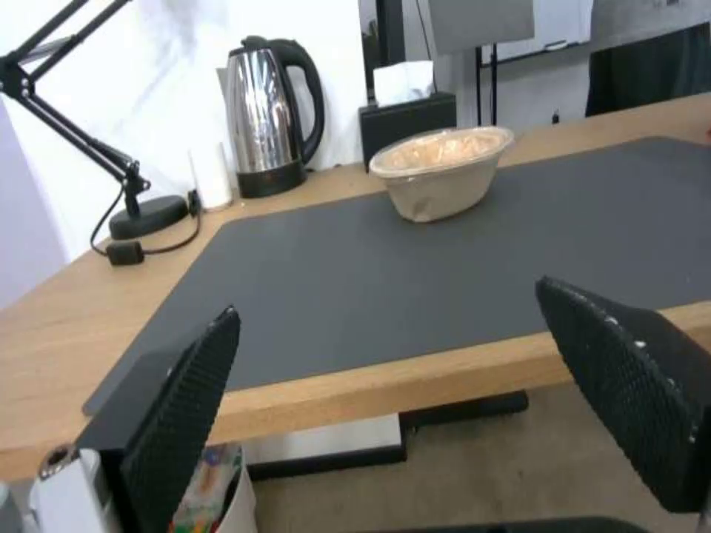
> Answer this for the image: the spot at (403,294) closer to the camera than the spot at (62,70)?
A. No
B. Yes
B
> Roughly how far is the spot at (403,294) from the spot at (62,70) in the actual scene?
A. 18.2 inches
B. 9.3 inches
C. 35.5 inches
C
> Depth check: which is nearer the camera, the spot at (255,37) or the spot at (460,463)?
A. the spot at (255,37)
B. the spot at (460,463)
A
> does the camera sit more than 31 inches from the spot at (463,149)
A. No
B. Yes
A
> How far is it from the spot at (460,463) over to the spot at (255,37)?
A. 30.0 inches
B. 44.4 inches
B
